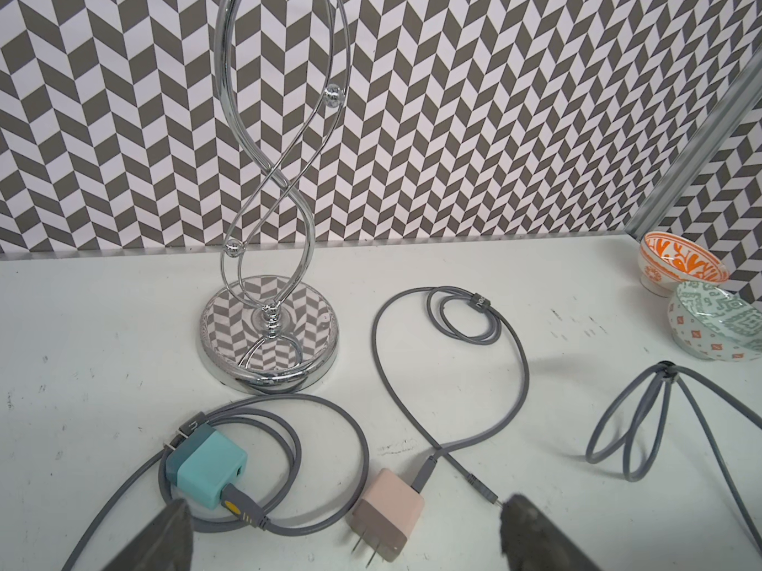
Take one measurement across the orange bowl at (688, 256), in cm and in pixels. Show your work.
Real size ≈ 11.4 cm
Edge pixels: (639, 264), (721, 264)
Size in pixels = 721 − 639 = 82 px
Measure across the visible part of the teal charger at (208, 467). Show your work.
Real size ≈ 4.9 cm
Edge pixels: (179, 445), (229, 483)
Size in pixels = √((229 − 179)² + (483 − 445)²) = 63 px
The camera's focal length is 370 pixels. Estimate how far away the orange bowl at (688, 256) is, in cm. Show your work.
Distance = focal length × real size / size in pixels = 370 × 11.4 / 82 = 51.4 cm
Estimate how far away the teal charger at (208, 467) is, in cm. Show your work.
Distance = focal length × real size / size in pixels = 370 × 4.9 / 63 = 28.8 cm
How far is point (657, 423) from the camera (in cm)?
40.7
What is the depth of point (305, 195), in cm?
49.1
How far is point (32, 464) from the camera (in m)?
0.291
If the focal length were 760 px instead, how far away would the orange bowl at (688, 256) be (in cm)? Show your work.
Distance = focal length × real size / size in pixels = 760 × 11.4 / 82 = 105.7 cm
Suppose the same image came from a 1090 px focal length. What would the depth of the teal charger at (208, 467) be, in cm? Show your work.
Distance = focal length × real size / size in pixels = 1090 × 4.9 / 63 = 84.8 cm
